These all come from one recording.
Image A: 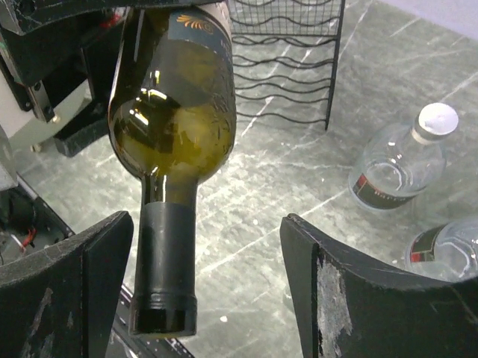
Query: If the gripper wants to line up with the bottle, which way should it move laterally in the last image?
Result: right
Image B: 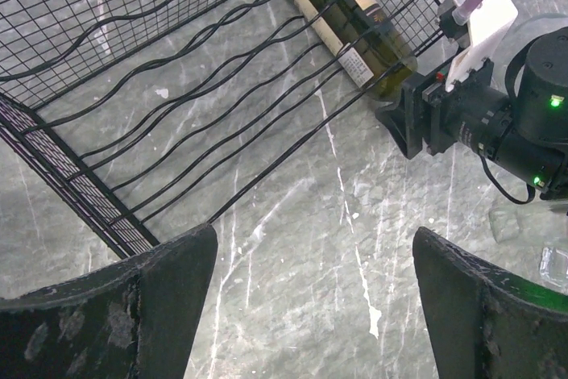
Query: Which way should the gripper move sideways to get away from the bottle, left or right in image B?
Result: left
